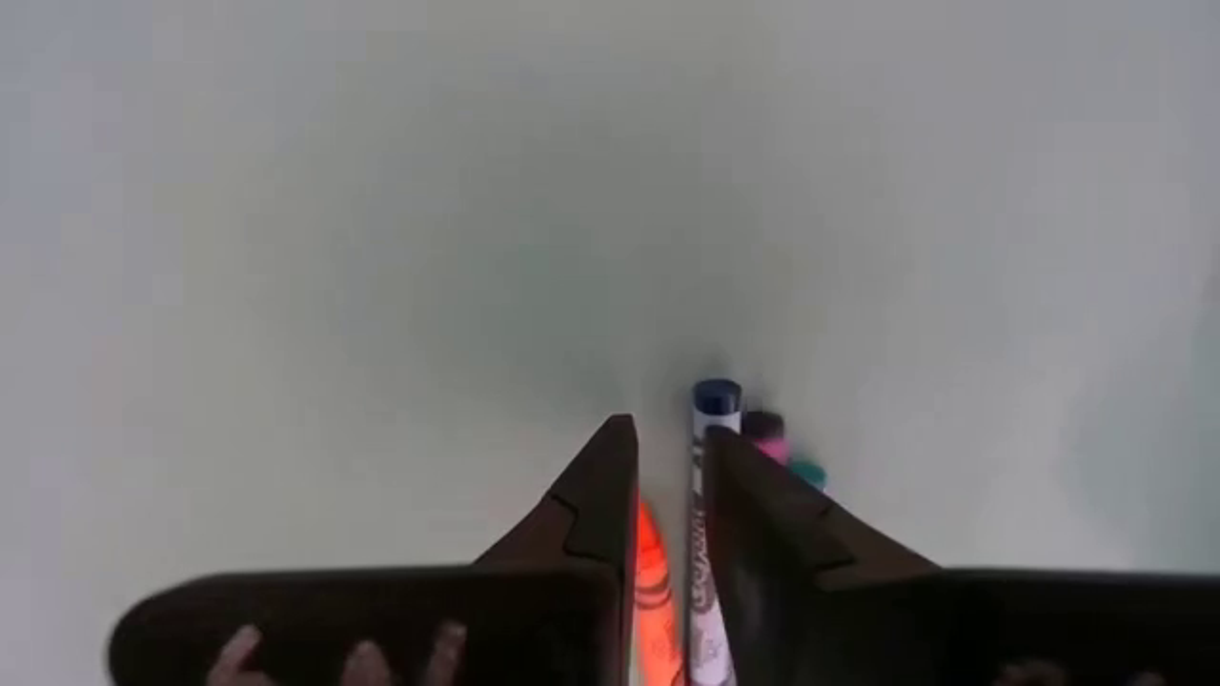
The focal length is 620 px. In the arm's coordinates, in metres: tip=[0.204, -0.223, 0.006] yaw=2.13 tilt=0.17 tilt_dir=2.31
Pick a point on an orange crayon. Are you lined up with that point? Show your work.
Orange crayon: at (650, 584)
Where the gripper would land: (657, 413)
Error right in the picture: about -0.002 m
Error up in the picture: about -0.037 m
Picture right, in the arm's axes = (cos(yaw), sin(yaw)) = (cos(2.13), sin(2.13)) = (-0.531, 0.848)
Picture up, in the arm's axes = (-sin(yaw), cos(yaw)) = (-0.848, -0.531)
Move = error right * picture right + error up * picture up = -0.002 * (-0.531, 0.848) + (-0.037) * (-0.848, -0.531) = (0.032, 0.018) m
New position = tip + move = (0.204, -0.223) + (0.032, 0.018) = (0.236, -0.205) m
Distance to move = sqrt(0.032^2 + 0.018^2) = 0.037 m
Lined up (within 0.02 m)? 0.037 >= 0.02, so no
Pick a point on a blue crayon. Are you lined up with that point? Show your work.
Blue crayon: at (715, 403)
Where the gripper would land: (657, 413)
Error right in the picture: about 0.008 m
Error up in the picture: about 0.006 m
Picture right, in the arm's axes = (cos(yaw), sin(yaw)) = (cos(2.13), sin(2.13)) = (-0.531, 0.848)
Picture up, in the arm's axes = (-sin(yaw), cos(yaw)) = (-0.848, -0.531)
Move = error right * picture right + error up * picture up = 0.008 * (-0.531, 0.848) + 0.006 * (-0.848, -0.531) = (-0.009, 0.004) m
New position = tip + move = (0.204, -0.223) + (-0.009, 0.004) = (0.195, -0.219) m
Distance to move = sqrt((-0.009)^2 + 0.004^2) = 0.010 m
Lined up (within 0.02 m)? 0.010 < 0.02, so yes
